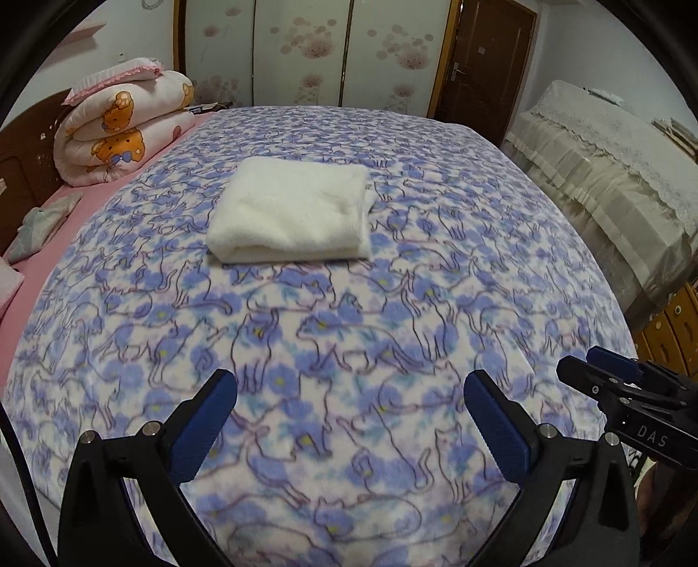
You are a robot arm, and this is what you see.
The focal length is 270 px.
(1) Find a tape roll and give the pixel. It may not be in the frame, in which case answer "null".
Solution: null
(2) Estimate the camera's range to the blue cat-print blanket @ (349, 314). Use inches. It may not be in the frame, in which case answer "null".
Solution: roughly 14.5 inches
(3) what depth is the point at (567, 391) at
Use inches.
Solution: roughly 12.4 inches
